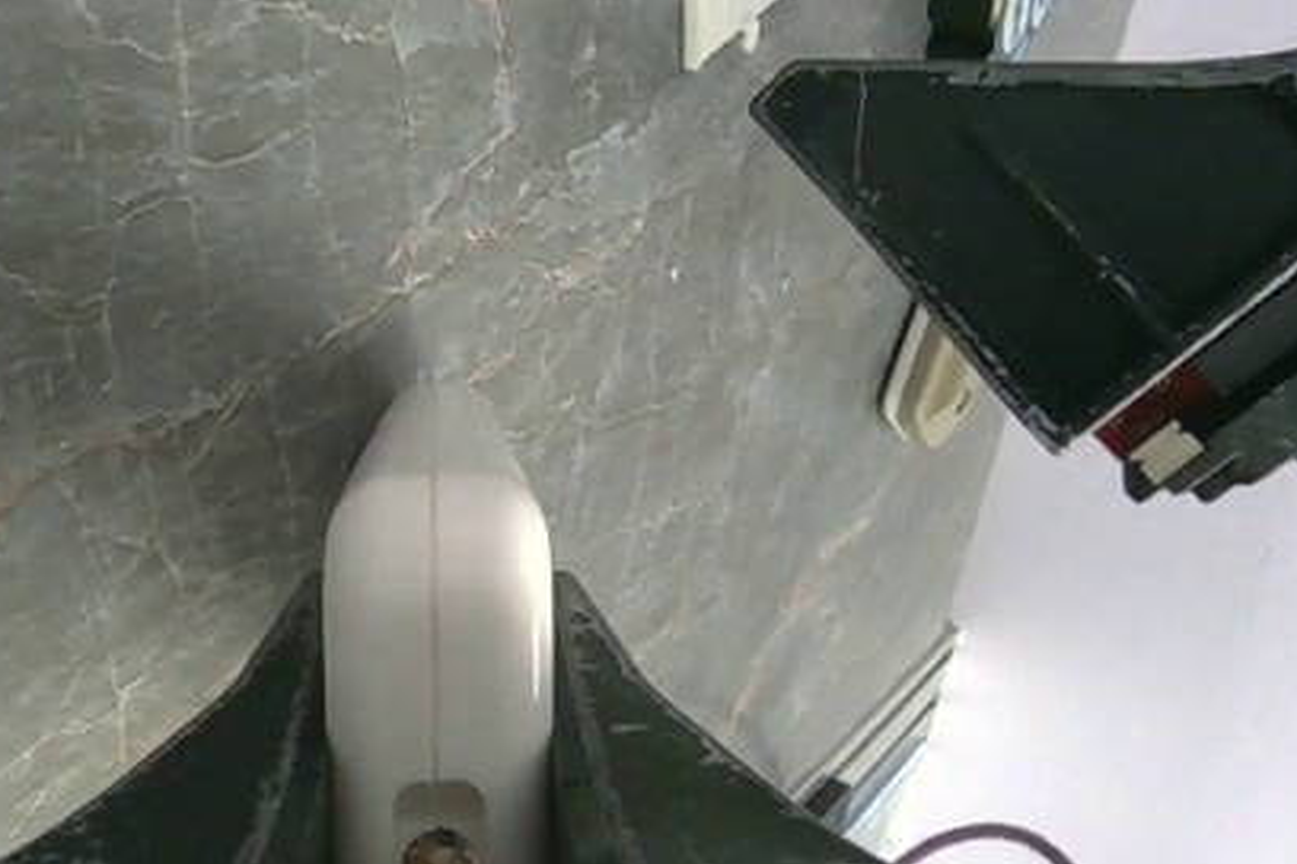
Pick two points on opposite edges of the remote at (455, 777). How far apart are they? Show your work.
True size ≈ 1.5 cm
Opposite edges: (336, 777), (546, 777)
Size in the image = 546 - 336 = 210 px
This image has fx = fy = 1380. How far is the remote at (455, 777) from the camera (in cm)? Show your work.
Distance from the camera = focal length · true size / size in the image = 1380 · 1.5 / 210 = 9.9 cm
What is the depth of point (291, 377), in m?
0.198
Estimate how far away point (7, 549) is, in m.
0.163
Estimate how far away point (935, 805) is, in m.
0.809
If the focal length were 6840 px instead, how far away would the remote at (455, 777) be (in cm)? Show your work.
Distance from the camera = focal length · true size / size in the image = 6840 · 1.5 / 210 = 48.9 cm
